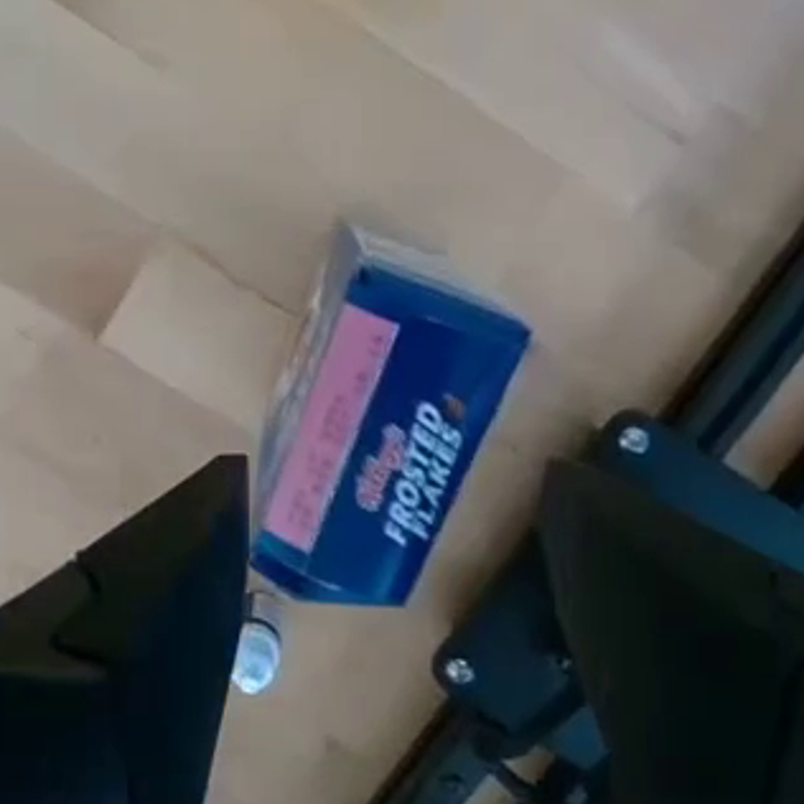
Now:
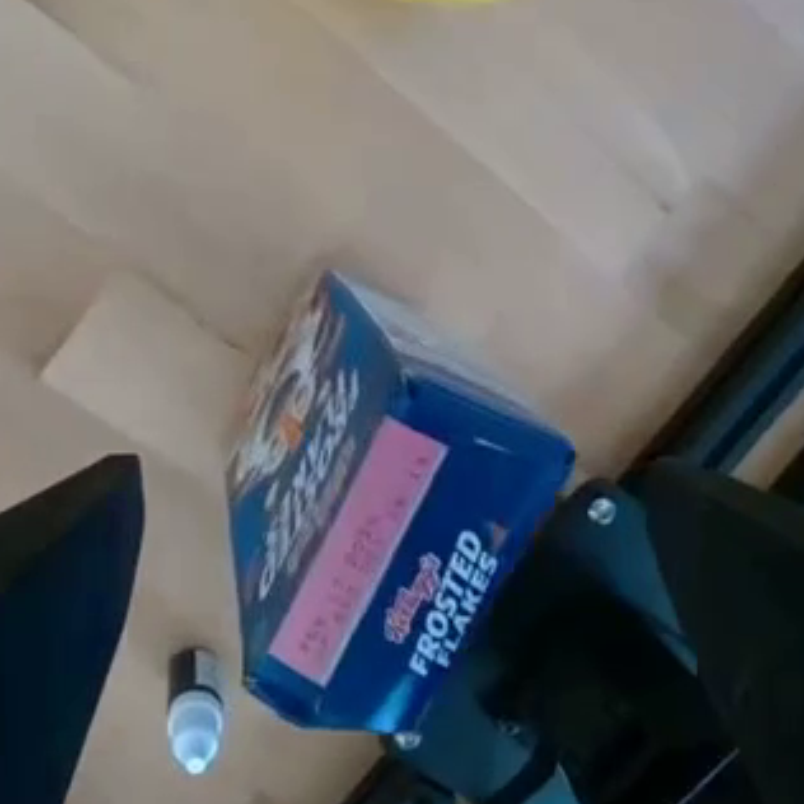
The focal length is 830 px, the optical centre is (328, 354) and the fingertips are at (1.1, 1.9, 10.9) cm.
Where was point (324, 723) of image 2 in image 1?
[319, 596]
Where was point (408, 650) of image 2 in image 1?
[382, 517]
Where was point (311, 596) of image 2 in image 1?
[293, 471]
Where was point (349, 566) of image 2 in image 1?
[323, 441]
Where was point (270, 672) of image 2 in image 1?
[264, 544]
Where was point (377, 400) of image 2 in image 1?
[342, 294]
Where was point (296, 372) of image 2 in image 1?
[311, 309]
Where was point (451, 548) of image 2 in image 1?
[412, 419]
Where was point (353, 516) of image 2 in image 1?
[323, 396]
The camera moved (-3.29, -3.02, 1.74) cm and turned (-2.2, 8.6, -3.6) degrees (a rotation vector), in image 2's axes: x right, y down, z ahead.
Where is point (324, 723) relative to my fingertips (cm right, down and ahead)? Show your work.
Same point in image 1: (319, 596)
Lens distortion: small
Corrected for the turn = (319, 596) rotated by (2.2, -8.6, 3.6) degrees = (180, 560)
Shift in y = 560 − 723 = -163 px
Pixels from centre = 560 − 354 = 206 px
Depth = (focal length × move down − pixels from centre × move ahead) / shift = (830 × (-3.02) − 206 × 1.74) / (-163) = (-2506.6 − 358.44) / (-163) = -2865.04 / (-163) = 17.6 cm
Right of the camera = (x − centre x) × depth / focal length = (324 − 328) × 17.6 / 830 = -0.1 cm
Down from the camera = (y − centre y) × depth / focal length = (723 − 354) × 17.6 / 830 = 7.8 cm
Offset = (right, down, depth) − fingertips = (-0.1, 7.8, 17.6) − (1.1, 1.9, 10.9) = (-1.2, 5.9, 6.7) cm
If I closed now, would that point be between the fingertips? no
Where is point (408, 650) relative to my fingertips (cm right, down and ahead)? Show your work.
Same point in image 1: (382, 517)
Lens distortion: small
Corrected for the turn = (382, 517) rotated by (2.2, -8.6, 3.6) degrees = (248, 484)
Shift in y = 484 − 650 = -166 px
Pixels from centre = 484 − 354 = 130 px
Depth = (focal length × move down − pixels from centre × move ahead) / shift = (830 × (-3.02) − 130 × 1.74) / (-166) = (-2506.6 − 226.2) / (-166) = -2732.8 / (-166) = 16.5 cm
Right of the camera = (x − centre x) × depth / focal length = (408 − 328) × 16.5 / 830 = 1.6 cm
Down from the camera = (y − centre y) × depth / focal length = (650 − 354) × 16.5 / 830 = 5.9 cm
Offset = (right, down, depth) − fingertips = (1.6, 5.9, 16.5) − (1.1, 1.9, 10.9) = (0.5, 4.0, 5.6) cm
If I closed now, would that point be between the fingertips? no
